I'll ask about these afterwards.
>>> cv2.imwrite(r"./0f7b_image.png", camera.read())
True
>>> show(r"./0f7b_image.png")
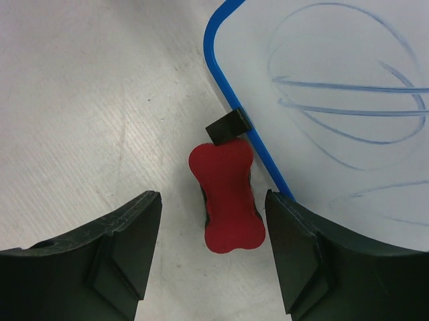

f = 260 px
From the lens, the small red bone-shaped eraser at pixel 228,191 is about 162 mm away.
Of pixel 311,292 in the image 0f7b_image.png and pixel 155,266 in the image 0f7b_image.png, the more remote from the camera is pixel 155,266 in the image 0f7b_image.png.
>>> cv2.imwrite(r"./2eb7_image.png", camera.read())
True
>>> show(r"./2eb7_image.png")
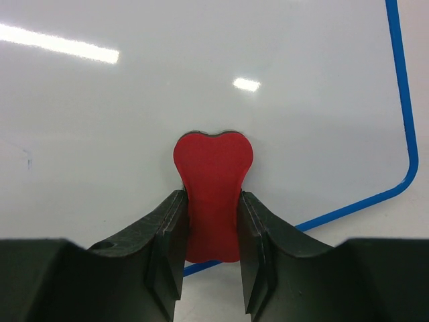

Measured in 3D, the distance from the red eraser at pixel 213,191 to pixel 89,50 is 98 mm.
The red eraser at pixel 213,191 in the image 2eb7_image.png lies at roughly 134 mm from the camera.
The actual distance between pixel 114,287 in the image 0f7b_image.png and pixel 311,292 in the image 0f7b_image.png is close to 62 mm.
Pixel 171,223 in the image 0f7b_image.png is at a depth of 188 mm.
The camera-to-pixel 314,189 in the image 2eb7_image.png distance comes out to 167 mm.
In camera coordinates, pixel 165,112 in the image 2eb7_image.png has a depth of 147 mm.
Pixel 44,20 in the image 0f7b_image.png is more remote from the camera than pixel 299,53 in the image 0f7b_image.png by 51 mm.
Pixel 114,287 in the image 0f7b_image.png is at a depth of 84 mm.
